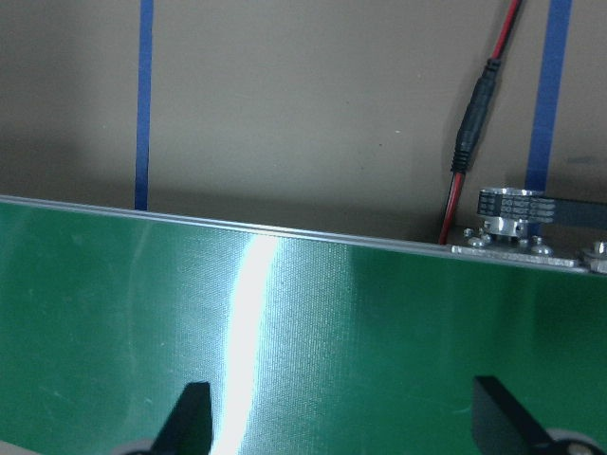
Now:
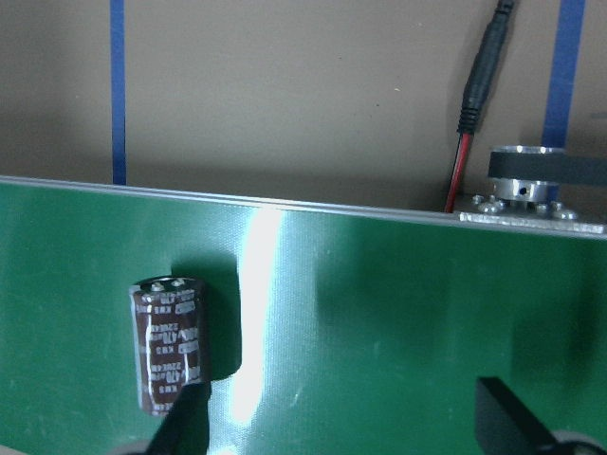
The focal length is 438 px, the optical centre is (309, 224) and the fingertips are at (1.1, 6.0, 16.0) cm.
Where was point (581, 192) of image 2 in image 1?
[559, 228]
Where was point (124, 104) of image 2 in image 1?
[148, 135]
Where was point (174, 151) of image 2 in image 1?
[191, 179]
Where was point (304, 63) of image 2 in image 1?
[315, 105]
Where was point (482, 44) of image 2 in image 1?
[473, 95]
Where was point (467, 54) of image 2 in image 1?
[460, 103]
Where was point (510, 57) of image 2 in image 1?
[498, 107]
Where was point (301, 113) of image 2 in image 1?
[310, 149]
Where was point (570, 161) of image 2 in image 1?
[549, 203]
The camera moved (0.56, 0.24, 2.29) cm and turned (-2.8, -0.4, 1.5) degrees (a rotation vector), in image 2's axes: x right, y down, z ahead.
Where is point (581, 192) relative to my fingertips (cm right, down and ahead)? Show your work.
Match in image 1: (559, 228)
Lens distortion: small
With the camera's turn undone = (559, 228) rotated by (2.8, 0.4, -1.5) degrees = (563, 200)
Shift in x = 563 - 581 = -18 px
Pixels from centre = 563 - 309 = 254 px
Depth = (focal length * move right - pixels from centre * move ahead) / shift = (438 * 0.56 - 254 * 2.29) / (-18) = (245.28 - 581.66) / (-18) = -336.38 / (-18) = 18.7 cm
Right of the camera = (x - centre x) * depth / focal length = (581 - 309) * 18.7 / 438 = 11.6 cm
Down from the camera = (y - centre y) * depth / focal length = (192 - 224) * 18.7 / 438 = -1.4 cm
From the fingertips = (right, down, depth) - fingertips = (11.6, -1.4, 18.7) - (1.1, 6.0, 16.0) = (10.5, -7.4, 2.7) cm
Between the fingers? no
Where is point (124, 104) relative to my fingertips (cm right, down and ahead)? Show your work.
Match in image 1: (148, 135)
Lens distortion: small
With the camera's turn undone = (148, 135) rotated by (2.8, 0.4, -1.5) degrees = (147, 117)
Shift in x = 147 - 124 = 23 px
Pixels from centre = 147 - 309 = -162 px
Depth = (focal length * move right - pixels from centre * move ahead) / shift = (438 * 0.56 - (-162) * 2.29) / 23 = (245.28 - (-370.98)) / 23 = 616.26 / 23 = 26.8 cm
Right of the camera = (x - centre x) * depth / focal length = (124 - 309) * 26.8 / 438 = -11.3 cm
Down from the camera = (y - centre y) * depth / focal length = (104 - 224) * 26.8 / 438 = -7.3 cm
From the fingertips = (right, down, depth) - fingertips = (-11.3, -7.3, 26.8) - (1.1, 6.0, 16.0) = (-12.4, -13.3, 10.8) cm
Between the fingers? no
